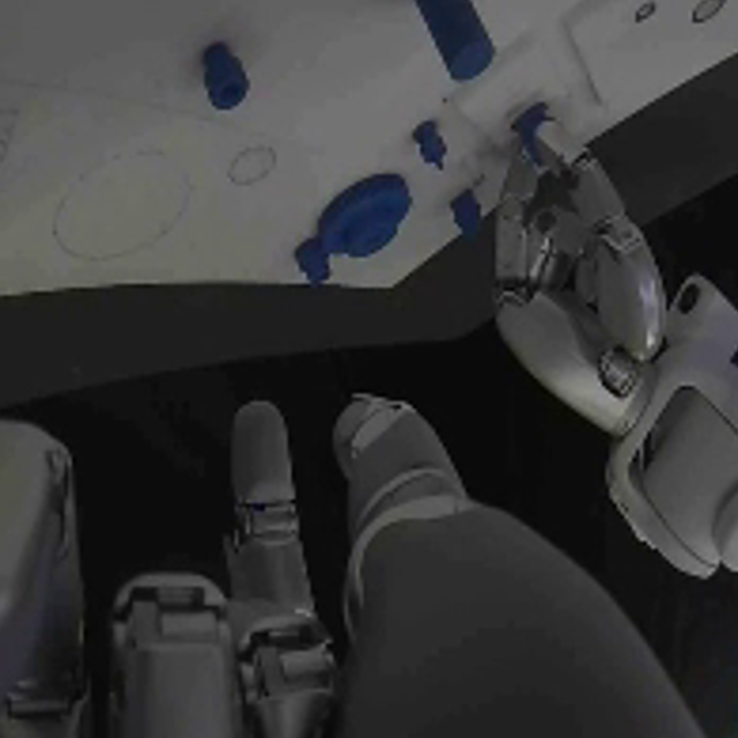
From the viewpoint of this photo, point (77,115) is 17.4 centimetres away.
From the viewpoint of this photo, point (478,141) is 33.6 centimetres away.
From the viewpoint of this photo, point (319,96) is 22.9 centimetres away.
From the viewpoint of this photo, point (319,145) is 27.2 centimetres away.
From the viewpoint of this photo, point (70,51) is 13.7 centimetres away.
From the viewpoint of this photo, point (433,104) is 28.1 centimetres away.
